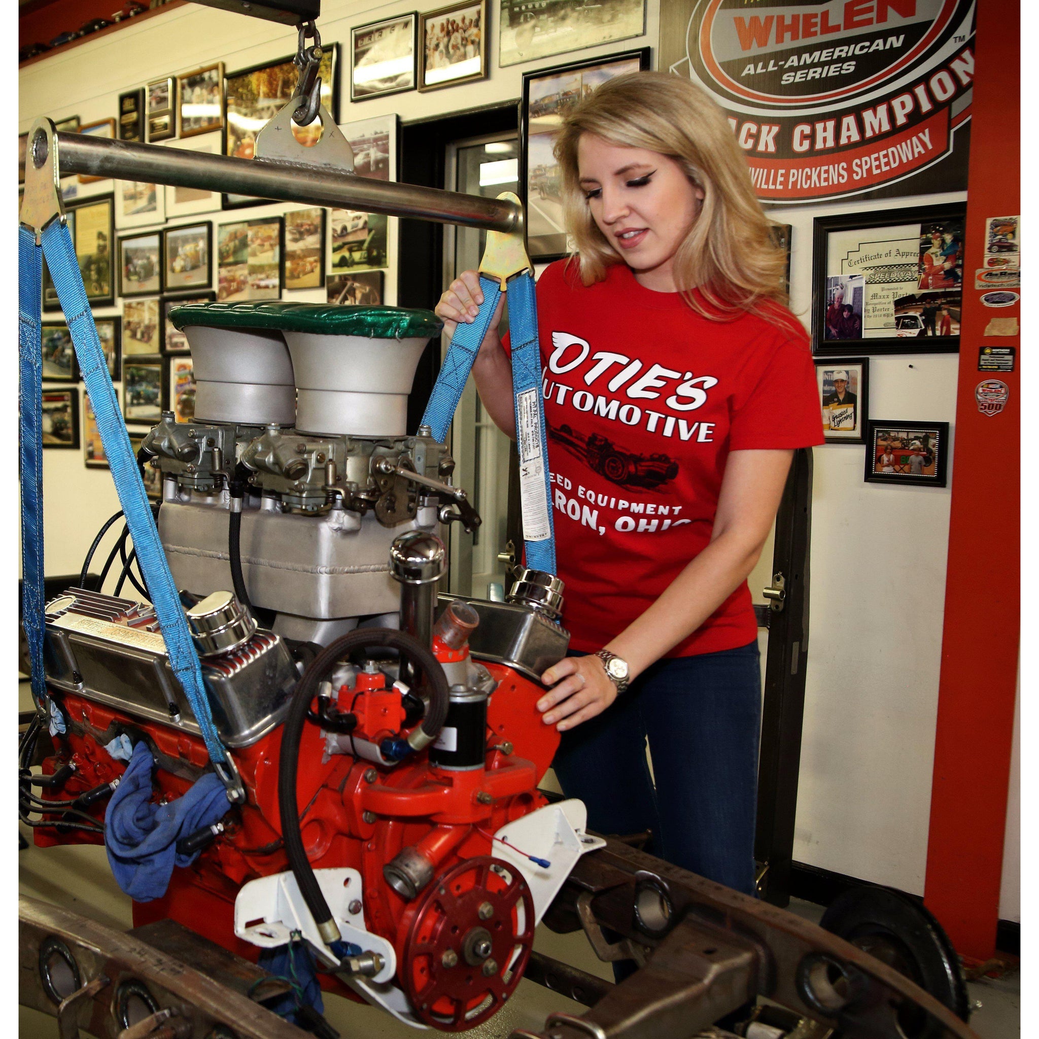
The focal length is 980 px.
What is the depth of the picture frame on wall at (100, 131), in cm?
573.8
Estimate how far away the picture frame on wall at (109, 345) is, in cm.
578.1
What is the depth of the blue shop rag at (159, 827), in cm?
126.1
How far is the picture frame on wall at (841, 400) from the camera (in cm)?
292.2
